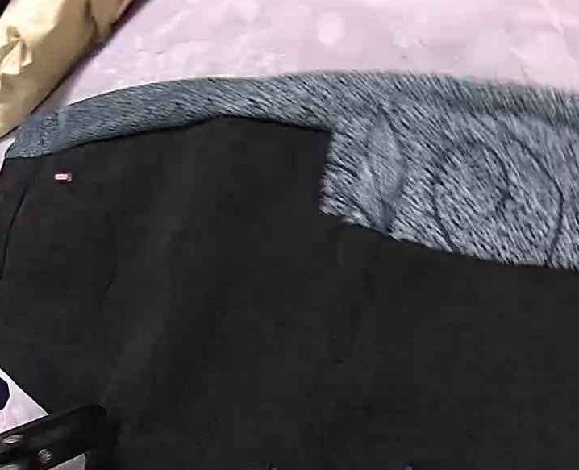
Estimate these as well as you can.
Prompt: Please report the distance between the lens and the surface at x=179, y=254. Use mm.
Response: 224 mm.

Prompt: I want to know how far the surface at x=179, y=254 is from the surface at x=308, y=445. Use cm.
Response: 11 cm.

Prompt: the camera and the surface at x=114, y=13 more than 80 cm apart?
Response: No.

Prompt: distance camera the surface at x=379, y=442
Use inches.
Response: 6 in.

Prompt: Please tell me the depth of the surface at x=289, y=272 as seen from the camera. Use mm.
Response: 192 mm.

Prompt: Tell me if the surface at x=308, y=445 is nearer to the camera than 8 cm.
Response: No.

